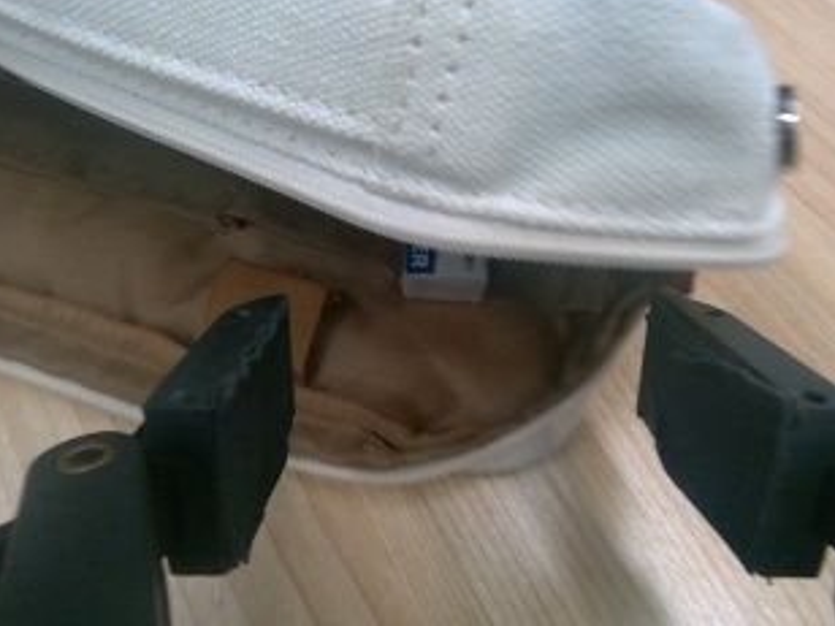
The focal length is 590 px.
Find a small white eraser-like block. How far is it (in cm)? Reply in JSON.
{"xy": [443, 277], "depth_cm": 12.6}
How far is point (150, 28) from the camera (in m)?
0.080
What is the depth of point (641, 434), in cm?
12.7
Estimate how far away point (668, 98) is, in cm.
6.8
